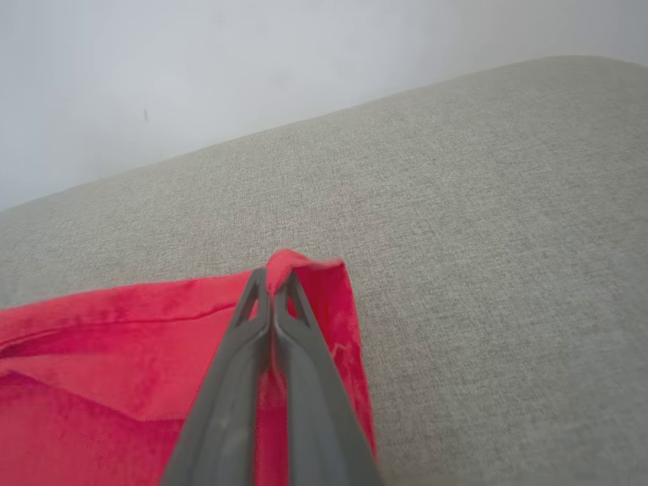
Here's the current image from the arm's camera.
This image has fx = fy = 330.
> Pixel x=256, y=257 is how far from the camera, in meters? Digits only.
0.176
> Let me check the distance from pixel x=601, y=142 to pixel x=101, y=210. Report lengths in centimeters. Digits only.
34.7
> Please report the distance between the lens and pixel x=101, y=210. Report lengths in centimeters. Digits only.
25.6
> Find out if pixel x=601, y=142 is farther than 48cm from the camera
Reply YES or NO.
NO
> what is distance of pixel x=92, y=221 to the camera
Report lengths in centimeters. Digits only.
24.3
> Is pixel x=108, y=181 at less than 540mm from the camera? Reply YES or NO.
YES
